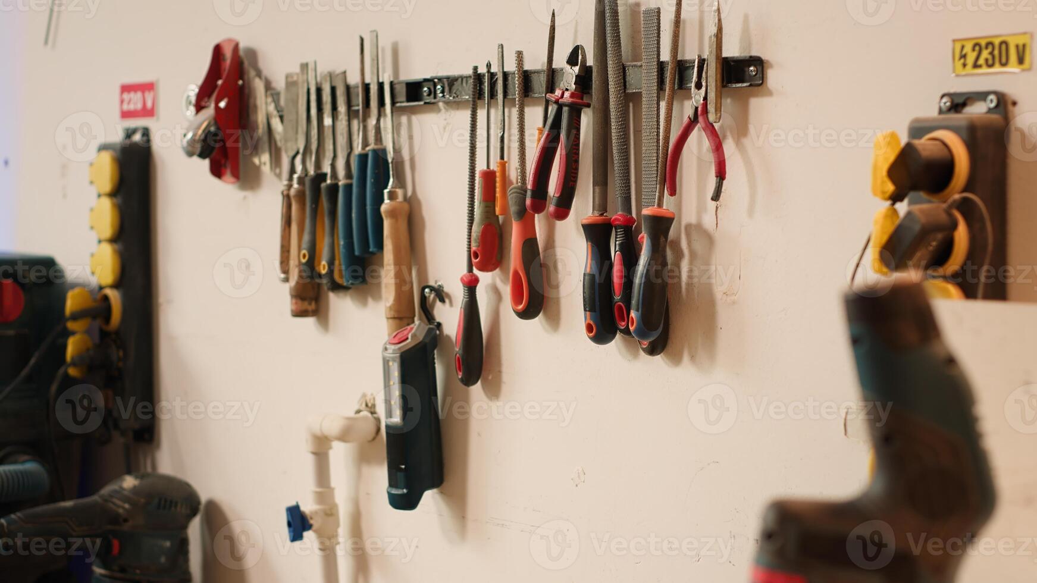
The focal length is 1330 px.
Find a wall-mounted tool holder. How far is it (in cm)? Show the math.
Pixel: (536, 81)
Edges: (350, 97), (763, 68)
Size in the image = sqrt((763 - 350)^2 + (97 - 68)^2) = 414 px
Actual size: about 41.1 cm
Depth = focal length * actual size / size in the image = 1330 * 41.1 / 414 = 132.0 cm
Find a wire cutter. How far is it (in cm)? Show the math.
Pixel: (567, 136)
Edges: (551, 217), (580, 44)
Size in the image = sqrt((580 - 551)^2 + (217 - 44)^2) = 175 px
Actual size: about 16.3 cm
Depth = focal length * actual size / size in the image = 1330 * 16.3 / 175 = 123.9 cm
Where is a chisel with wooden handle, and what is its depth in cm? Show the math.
Pixel: (396, 241)
Edges: (388, 75), (398, 330)
Size in the image = sqrt((398 - 388)^2 + (330 - 75)^2) = 255 px
Actual size: about 26.6 cm
Depth = focal length * actual size / size in the image = 1330 * 26.6 / 255 = 138.7 cm
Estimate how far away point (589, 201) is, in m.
1.274
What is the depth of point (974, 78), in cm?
107.5
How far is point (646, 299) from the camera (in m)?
1.175
